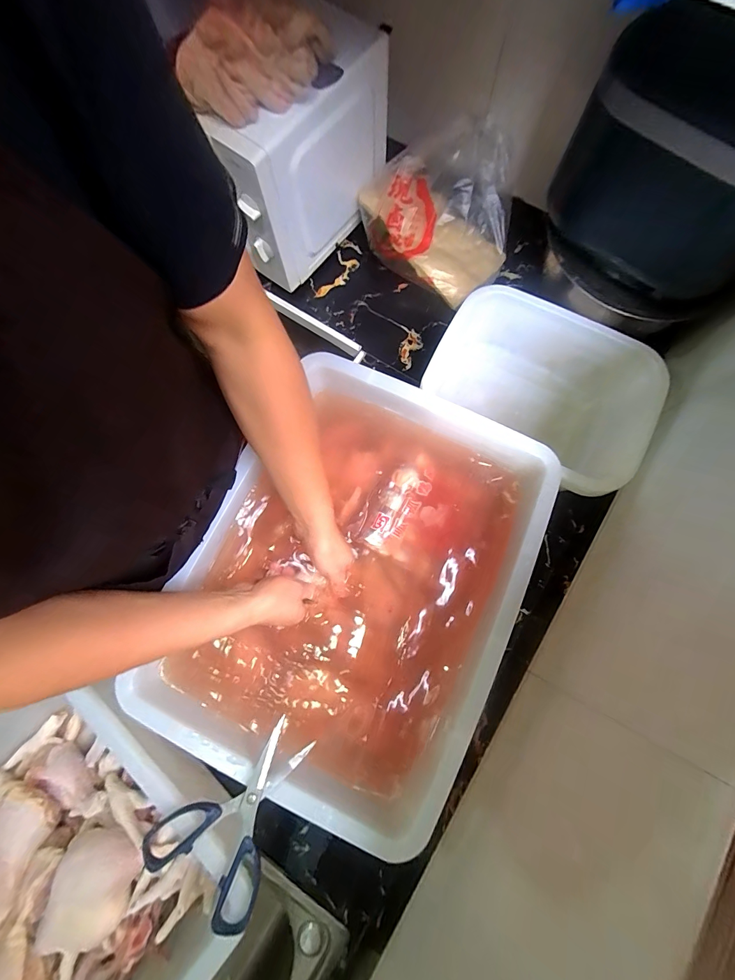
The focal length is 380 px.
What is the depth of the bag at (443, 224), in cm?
60.9
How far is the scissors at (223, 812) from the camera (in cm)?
39.4
